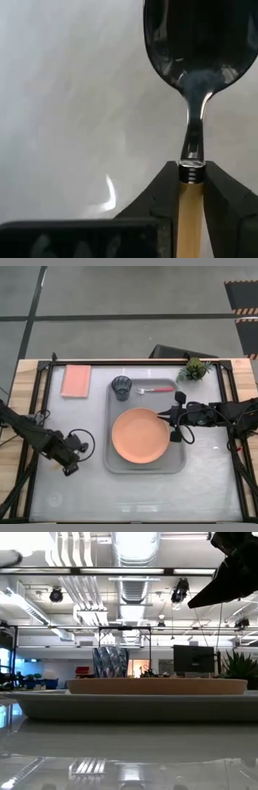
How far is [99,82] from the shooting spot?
0.432 feet

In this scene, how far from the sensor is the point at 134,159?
0.478 ft

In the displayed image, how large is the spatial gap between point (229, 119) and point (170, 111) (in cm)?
3.7

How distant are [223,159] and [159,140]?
0.044 metres

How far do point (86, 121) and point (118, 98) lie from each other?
2.3 cm

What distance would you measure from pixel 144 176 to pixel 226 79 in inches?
3.32

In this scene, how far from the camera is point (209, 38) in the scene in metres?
0.085

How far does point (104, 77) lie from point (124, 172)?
0.060m

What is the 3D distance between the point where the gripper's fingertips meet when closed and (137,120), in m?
0.047

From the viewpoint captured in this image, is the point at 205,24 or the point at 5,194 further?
the point at 5,194

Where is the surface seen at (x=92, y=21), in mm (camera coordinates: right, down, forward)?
(-18, -54, 122)

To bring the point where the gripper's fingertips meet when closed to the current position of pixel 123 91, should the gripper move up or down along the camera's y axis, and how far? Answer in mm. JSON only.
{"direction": "up", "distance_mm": 41}

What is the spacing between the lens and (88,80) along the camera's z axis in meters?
0.132

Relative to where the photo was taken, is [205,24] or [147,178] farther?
[147,178]

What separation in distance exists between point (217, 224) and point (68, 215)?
0.113 m

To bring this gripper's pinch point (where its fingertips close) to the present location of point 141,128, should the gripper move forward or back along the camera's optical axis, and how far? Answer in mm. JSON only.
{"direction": "forward", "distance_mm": 33}

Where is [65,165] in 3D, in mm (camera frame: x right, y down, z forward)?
(-38, 22, 149)

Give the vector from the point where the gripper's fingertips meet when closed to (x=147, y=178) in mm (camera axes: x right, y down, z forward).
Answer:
(-17, 12, 44)

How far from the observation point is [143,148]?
143 millimetres

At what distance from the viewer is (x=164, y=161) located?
0.478ft

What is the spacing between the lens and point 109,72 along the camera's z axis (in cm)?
12.9

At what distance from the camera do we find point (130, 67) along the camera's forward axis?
0.128 m

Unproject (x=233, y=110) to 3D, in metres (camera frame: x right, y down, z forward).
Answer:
(0.064, -0.011, 0.133)

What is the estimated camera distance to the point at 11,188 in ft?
0.510
